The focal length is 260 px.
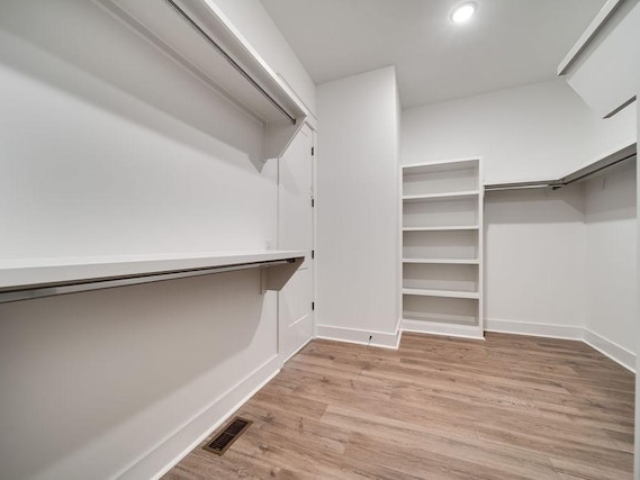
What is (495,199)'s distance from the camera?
305 centimetres

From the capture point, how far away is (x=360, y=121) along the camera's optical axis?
104 inches

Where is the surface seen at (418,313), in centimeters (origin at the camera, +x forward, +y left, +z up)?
(315, -116, -86)

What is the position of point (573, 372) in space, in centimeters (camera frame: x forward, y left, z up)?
(209, -194, -102)

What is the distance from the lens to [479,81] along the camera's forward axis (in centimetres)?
284

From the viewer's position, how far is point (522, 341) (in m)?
2.74

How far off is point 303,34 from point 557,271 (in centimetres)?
340

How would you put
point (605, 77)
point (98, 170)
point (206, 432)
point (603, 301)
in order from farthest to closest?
point (603, 301)
point (206, 432)
point (605, 77)
point (98, 170)

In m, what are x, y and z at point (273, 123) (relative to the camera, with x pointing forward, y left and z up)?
(1.77, 0.32, 0.79)

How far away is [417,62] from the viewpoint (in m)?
2.51

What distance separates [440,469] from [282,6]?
2.93m

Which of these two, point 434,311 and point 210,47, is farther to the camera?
point 434,311

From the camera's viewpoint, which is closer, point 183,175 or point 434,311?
point 183,175

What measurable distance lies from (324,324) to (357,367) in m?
0.70

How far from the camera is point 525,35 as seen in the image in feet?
7.29

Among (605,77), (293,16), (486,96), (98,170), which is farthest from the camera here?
(486,96)

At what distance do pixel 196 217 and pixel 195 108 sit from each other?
534 millimetres

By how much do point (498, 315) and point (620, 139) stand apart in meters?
1.94

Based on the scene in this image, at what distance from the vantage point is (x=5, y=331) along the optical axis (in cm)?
68

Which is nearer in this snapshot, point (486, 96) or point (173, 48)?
point (173, 48)

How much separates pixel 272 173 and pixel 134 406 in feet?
5.11

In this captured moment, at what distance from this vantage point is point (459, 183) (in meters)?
3.06

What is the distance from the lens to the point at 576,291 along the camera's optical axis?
9.18 ft
